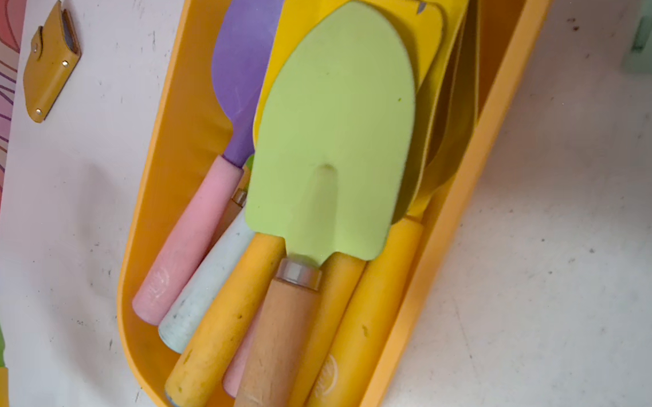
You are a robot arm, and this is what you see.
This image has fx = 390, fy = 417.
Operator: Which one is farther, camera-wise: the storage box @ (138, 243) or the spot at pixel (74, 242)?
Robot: the spot at pixel (74, 242)
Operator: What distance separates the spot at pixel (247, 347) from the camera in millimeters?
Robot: 197 millimetres
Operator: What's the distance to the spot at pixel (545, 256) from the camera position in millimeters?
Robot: 184 millimetres
